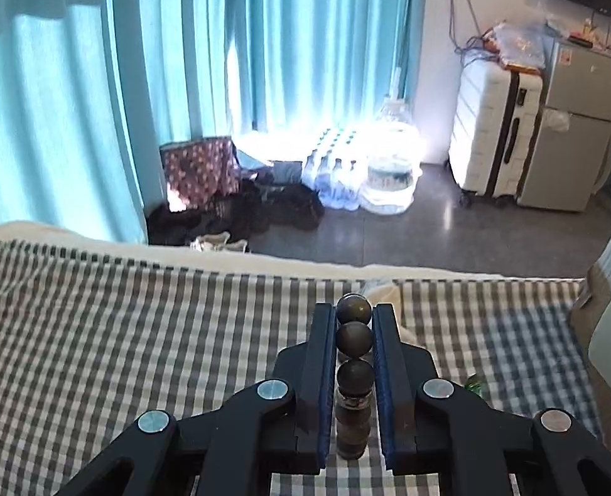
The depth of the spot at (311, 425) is 2.8 inches.
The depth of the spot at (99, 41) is 32.7 inches.
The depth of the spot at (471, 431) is 2.4 inches.
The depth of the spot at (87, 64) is 32.0 inches.
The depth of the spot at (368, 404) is 4.4 inches.
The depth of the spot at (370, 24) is 65.3 inches.
